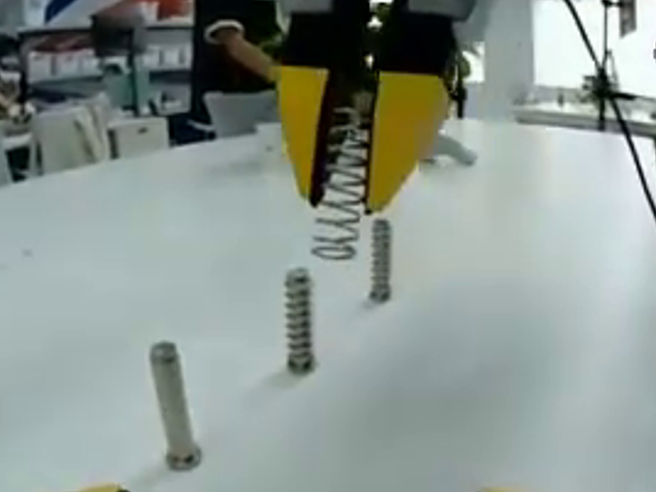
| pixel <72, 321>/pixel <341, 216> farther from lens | Pixel <72, 321>. |
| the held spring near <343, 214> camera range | 17.8 centimetres. |
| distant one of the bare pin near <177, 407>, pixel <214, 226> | Pixel <214, 226>. |
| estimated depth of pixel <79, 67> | 439.7 centimetres. |
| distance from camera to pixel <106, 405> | 25.1 centimetres. |
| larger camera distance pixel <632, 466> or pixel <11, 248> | Pixel <11, 248>. |
